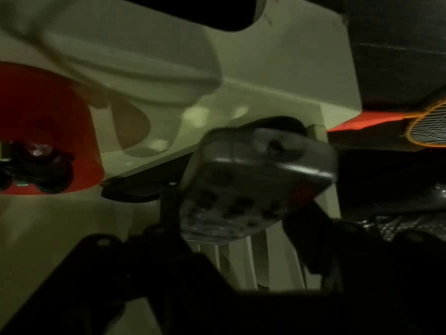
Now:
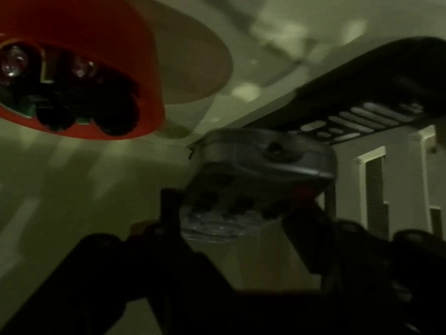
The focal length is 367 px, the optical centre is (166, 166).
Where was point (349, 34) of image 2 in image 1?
[237, 113]
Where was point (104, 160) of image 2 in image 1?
[17, 203]
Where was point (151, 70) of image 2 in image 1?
[94, 146]
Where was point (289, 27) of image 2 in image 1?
[196, 109]
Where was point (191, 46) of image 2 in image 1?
[118, 116]
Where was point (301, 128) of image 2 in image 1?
hidden
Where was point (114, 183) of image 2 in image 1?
[29, 223]
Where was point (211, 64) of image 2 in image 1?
[132, 127]
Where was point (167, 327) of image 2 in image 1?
on the gripper
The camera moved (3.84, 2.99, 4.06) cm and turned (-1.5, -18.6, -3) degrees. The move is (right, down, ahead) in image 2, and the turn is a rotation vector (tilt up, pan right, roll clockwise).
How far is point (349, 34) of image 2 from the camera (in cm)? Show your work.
In image 1: (237, 113)
Lens distortion: small
Corrected for the turn = (237, 113) rotated by (1.5, 18.6, 3) degrees = (378, 103)
Parallax in y = 103 - 34 = 69 px
Pixels from centre = 103 - 166 = -63 px
Depth = (focal length * move down - pixels from centre * move ahead) / parallax = (367 * 2.99 - (-63) * 4.06) / 69 = (1097.33 - (-255.78)) / 69 = 1353.11 / 69 = 19.6 cm
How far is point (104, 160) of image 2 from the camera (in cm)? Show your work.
In image 1: (17, 203)
Lens distortion: small
Corrected for the turn = (17, 203) rotated by (1.5, 18.6, 3) degrees = (142, 187)
Parallax in x = 142 - 104 = 38 px
Pixels from centre = 142 - 166 = -24 px
Depth = (focal length * move right - pixels from centre * move ahead) / parallax = (367 * 3.84 - (-24) * 4.06) / 38 = (1409.28 - (-97.44)) / 38 = 1506.72 / 38 = 39.7 cm
